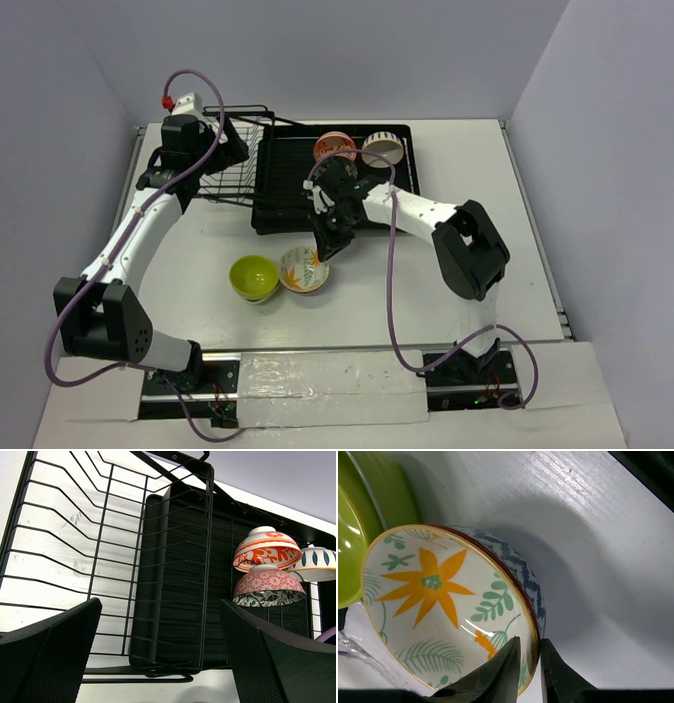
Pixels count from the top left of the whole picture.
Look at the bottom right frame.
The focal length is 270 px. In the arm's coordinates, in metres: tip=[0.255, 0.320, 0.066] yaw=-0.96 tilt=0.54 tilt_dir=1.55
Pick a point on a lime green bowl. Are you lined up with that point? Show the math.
Lime green bowl: at (344, 537)
Where the gripper would land: (564, 600)
Gap right in the image ≈ -0.157 m
Gap up in the image ≈ 0.038 m
Image right, in the arm's axes = (cos(yaw), sin(yaw)) = (cos(-0.96), sin(-0.96)) = (0.574, -0.819)
Image up, in the arm's axes = (-sin(yaw), cos(yaw)) = (0.819, 0.574)
Move = gap right * image right + gap up * image up = -0.157 * (0.574, -0.819) + 0.038 * (0.819, 0.574) = (-0.059, 0.150) m
New position = tip + move = (0.255, 0.320) + (-0.059, 0.150) = (0.196, 0.470) m
Distance to move = sqrt((-0.059)^2 + 0.150^2) = 0.161 m
Lined up (within 0.02 m)? 0.161 >= 0.02, so no
